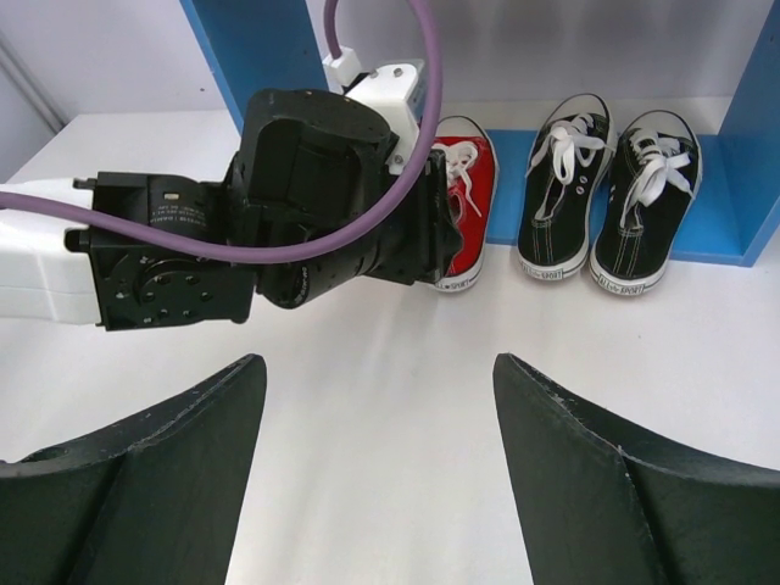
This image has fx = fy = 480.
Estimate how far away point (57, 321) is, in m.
0.224
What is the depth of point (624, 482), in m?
0.068
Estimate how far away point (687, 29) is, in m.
0.571
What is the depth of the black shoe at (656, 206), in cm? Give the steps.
True span ≈ 6.6 cm
Edge pixels: (611, 194), (684, 214)
Span in pixels = √((684 - 611)² + (214 - 194)²) = 76 px
Distance from the camera = focal length × true span / span in pixels = 480 × 6.6 / 76 = 41.7 cm
